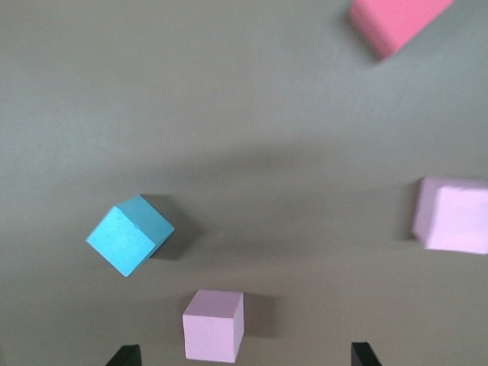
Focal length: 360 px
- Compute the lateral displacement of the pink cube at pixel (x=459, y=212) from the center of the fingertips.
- Right: 0.187 meters.
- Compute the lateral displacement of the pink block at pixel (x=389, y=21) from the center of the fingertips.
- Right: 0.110 meters.
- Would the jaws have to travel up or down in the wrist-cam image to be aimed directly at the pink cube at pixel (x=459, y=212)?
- Up.
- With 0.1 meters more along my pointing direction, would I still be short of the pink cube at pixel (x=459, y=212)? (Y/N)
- Y.
